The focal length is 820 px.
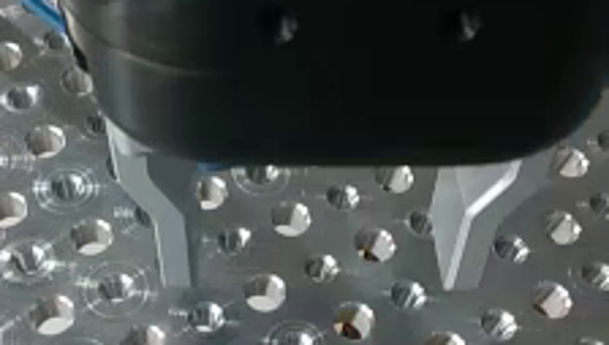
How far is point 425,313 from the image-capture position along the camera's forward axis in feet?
0.59

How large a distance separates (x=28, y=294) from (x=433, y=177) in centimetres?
9.7

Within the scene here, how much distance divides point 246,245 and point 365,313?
0.03 meters

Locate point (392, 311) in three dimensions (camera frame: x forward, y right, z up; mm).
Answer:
(179, 19, -30)

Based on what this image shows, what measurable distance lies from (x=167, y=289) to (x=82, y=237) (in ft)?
0.07

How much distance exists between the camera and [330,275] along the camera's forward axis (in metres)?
0.18

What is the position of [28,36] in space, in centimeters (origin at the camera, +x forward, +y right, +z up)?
(20.9, -7.0, 3.4)

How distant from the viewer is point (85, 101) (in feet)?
0.66

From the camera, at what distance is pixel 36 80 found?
20.2 centimetres

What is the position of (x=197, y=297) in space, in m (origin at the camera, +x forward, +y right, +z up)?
(0.175, -0.023, -0.027)

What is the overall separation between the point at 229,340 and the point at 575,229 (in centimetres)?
8.7

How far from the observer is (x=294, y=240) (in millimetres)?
185

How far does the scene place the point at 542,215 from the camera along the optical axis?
0.20m

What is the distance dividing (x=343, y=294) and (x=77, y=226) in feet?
0.20

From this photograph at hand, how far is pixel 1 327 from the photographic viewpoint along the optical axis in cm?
16.5

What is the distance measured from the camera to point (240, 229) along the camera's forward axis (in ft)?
0.61

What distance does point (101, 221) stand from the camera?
0.597 feet
